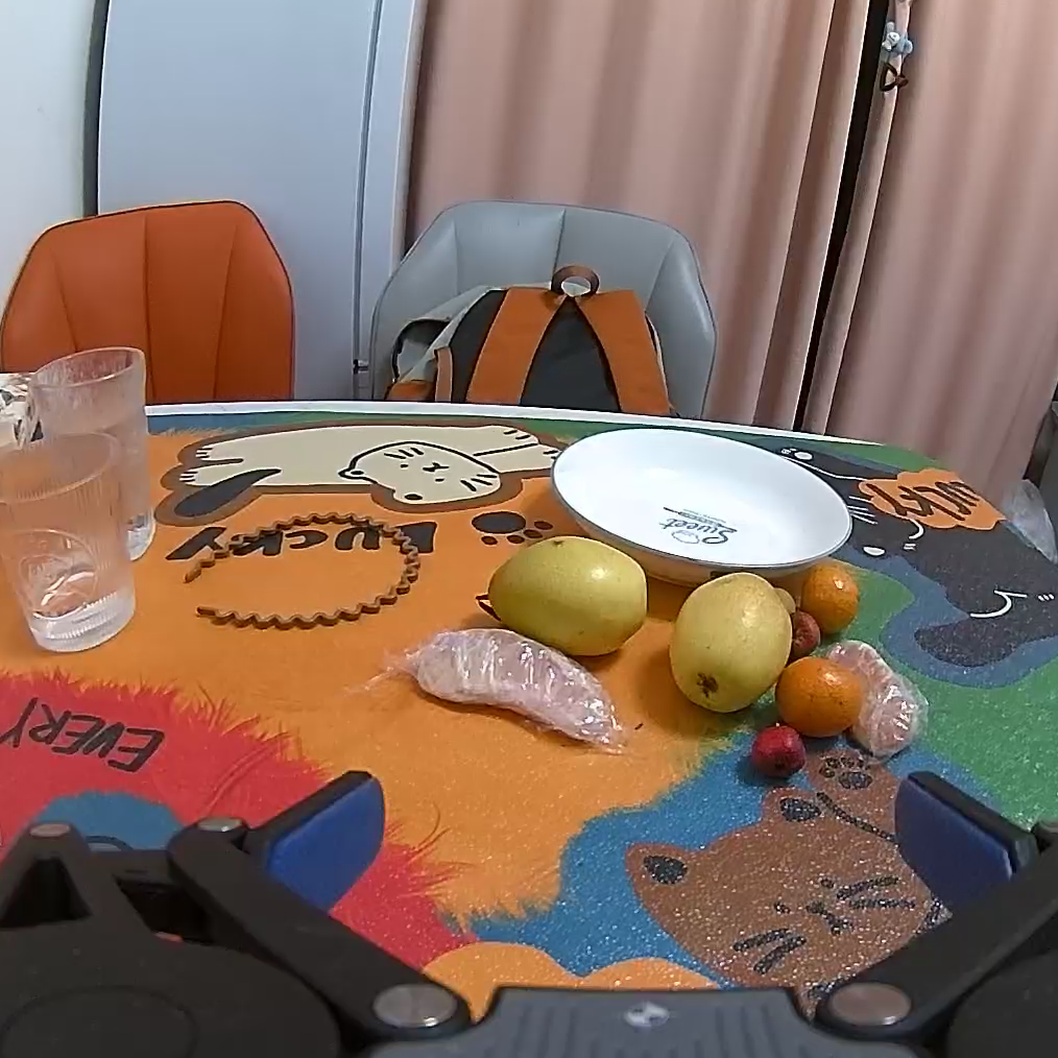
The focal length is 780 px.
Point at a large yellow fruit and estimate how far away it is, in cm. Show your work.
Pixel: (729, 648)
Endpoints: (730, 574), (730, 711)
Size in the image = 711 − 574 = 137 px
Real size ≈ 6.8 cm
Depth = focal length × real size / size in the image = 780 × 6.8 / 137 = 38.7 cm
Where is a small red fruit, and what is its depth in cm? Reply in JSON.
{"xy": [775, 752], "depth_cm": 34.7}
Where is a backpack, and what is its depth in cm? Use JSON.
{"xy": [508, 347], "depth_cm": 92.7}
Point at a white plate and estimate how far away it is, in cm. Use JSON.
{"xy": [700, 507], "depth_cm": 57.1}
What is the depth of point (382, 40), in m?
0.933
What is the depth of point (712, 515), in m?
0.565
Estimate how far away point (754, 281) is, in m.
1.722
